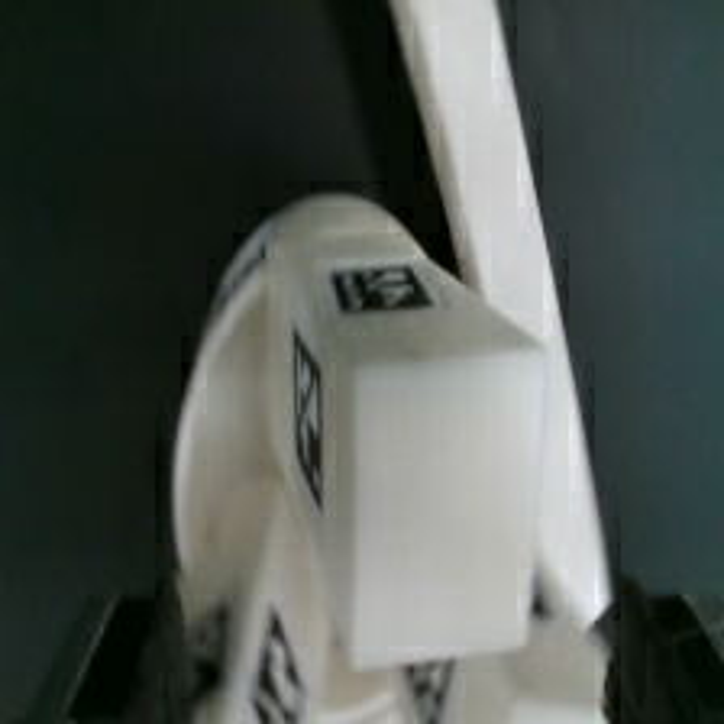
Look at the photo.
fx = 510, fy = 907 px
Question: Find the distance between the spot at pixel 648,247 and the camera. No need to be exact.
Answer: about 193 mm

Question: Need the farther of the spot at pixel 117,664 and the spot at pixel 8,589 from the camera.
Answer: the spot at pixel 8,589

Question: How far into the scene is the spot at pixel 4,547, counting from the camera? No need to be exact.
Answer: about 179 mm

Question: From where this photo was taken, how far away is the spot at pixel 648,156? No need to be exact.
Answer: about 186 mm

